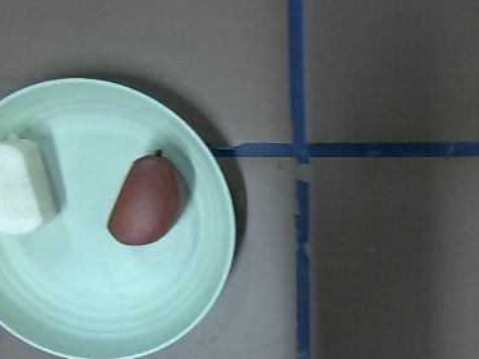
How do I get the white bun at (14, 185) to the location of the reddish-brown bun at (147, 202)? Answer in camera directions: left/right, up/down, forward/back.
Right: 9.2 centimetres, down: 1.1 centimetres, back: 0.9 centimetres.

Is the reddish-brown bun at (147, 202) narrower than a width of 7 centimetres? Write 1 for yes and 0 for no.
1

